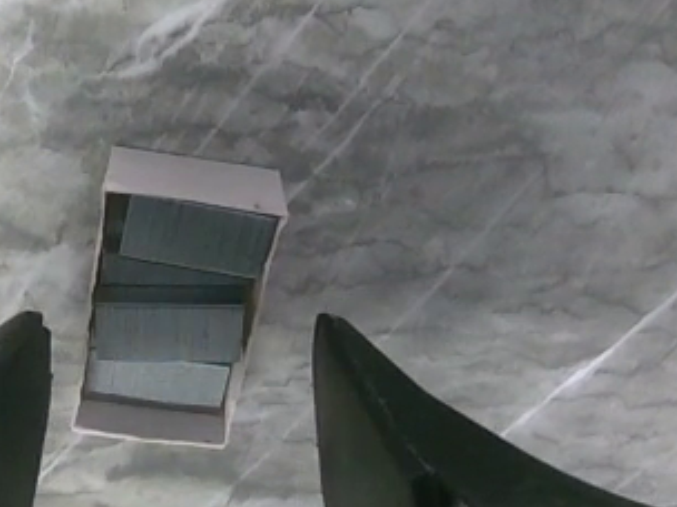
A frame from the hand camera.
**Question:** Depth comparison between the surface at 437,52 and the surface at 675,327: which is farther?
**Answer:** surface at 675,327

**Question:** Let me know the depth of the surface at 531,410. Give it in centimeters. Leave out the unit.
**Answer:** 19.3

**Question:** What's the distance from my viewpoint to the surface at 346,158, in centimeters? Leave out the unit.
**Answer:** 15.4

**Question:** The surface at 232,485 — depth, in centimeters? Leave out the unit.
**Answer:** 19.3

**Question:** What's the z-distance of the surface at 230,56 from the camera, in centimeters? Leave out the unit.
**Answer:** 14.1

**Question:** what is distance of the surface at 134,18 to the camera
Give it in centimeters. Leave out the unit.
**Answer:** 13.5

**Question:** How far apart are the surface at 531,410 and the surface at 437,52 in real space, point to point, in centimeters? Leave out the unit.
**Answer:** 8.4

